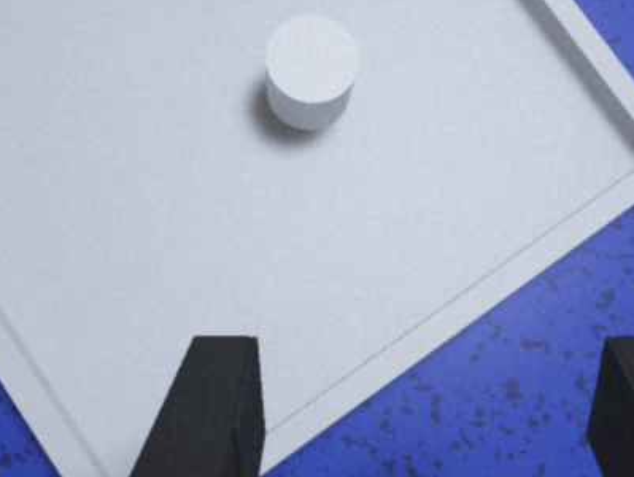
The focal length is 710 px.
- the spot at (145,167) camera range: 0.182 m.
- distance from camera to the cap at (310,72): 0.168 m.
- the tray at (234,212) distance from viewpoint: 0.182 m.
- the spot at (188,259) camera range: 0.179 m.
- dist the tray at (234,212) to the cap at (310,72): 0.040 m.
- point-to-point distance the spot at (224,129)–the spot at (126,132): 0.025 m.
